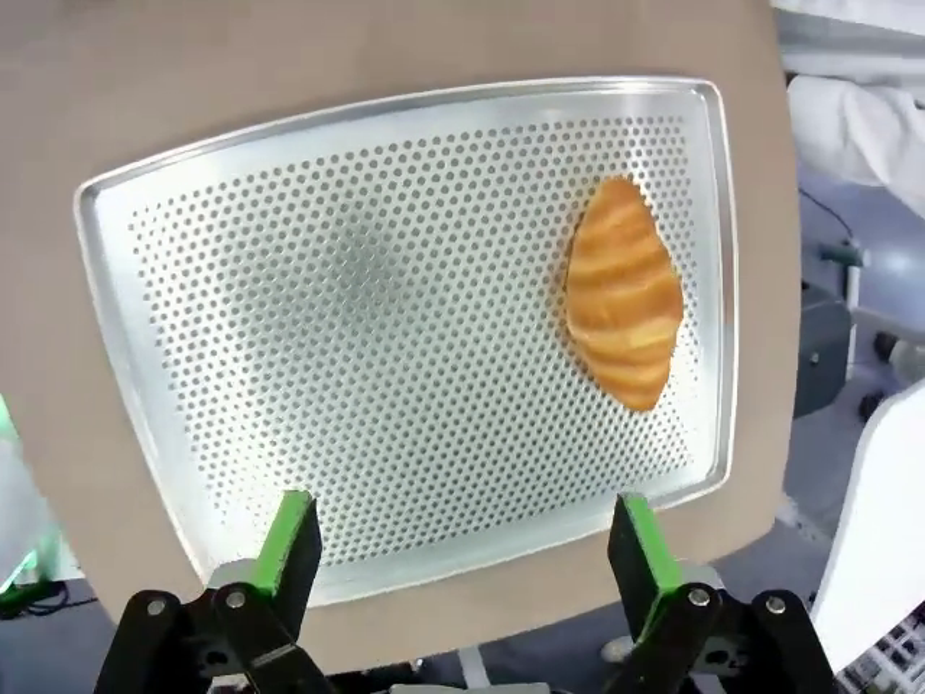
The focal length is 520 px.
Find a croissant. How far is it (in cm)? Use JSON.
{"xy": [625, 294], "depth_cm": 27.9}
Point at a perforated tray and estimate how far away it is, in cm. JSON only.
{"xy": [363, 333], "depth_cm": 29.9}
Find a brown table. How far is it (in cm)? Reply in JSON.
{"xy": [291, 60], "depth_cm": 24.8}
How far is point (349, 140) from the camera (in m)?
0.27
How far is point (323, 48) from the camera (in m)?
0.25
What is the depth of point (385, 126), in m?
0.27
